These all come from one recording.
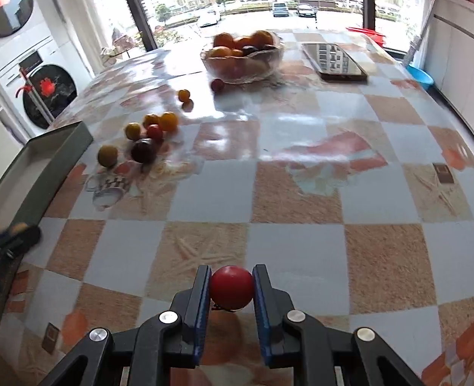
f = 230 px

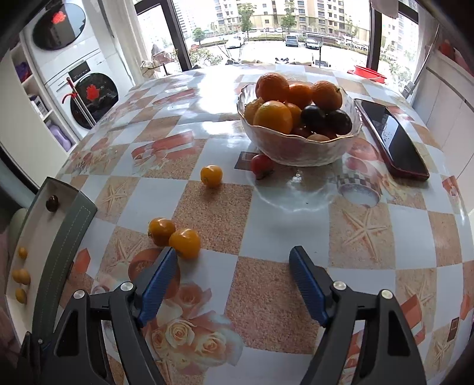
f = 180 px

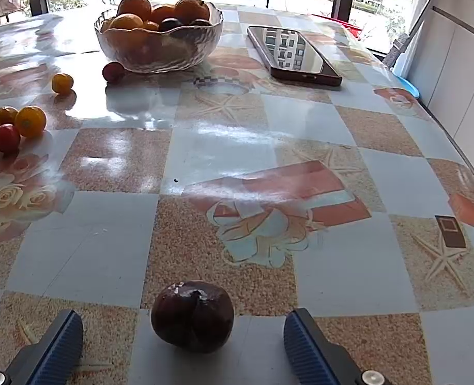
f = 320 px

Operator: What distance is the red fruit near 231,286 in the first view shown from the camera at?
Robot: 0.100 meters from the camera.
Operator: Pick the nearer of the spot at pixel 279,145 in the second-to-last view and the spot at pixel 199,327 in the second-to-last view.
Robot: The spot at pixel 199,327 in the second-to-last view is closest.
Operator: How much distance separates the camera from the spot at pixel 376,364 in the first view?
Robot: 0.044 meters from the camera.
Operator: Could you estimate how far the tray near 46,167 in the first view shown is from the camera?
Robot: I'd say 0.217 meters.
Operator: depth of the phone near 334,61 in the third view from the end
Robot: It's 0.305 meters away.
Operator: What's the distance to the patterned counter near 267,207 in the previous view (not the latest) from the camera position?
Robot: Roughly 0.146 meters.
